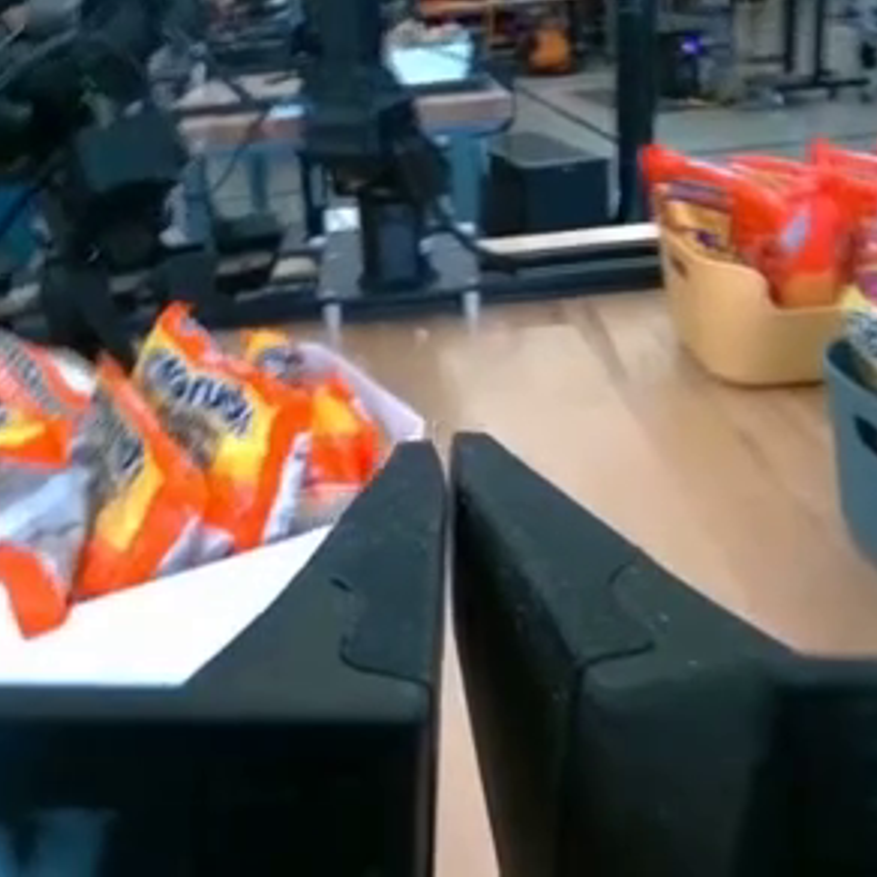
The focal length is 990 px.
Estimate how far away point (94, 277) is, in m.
0.50
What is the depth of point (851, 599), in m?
0.39
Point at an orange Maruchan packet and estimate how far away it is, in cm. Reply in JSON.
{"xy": [145, 482], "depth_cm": 34.9}
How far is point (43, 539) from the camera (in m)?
0.34
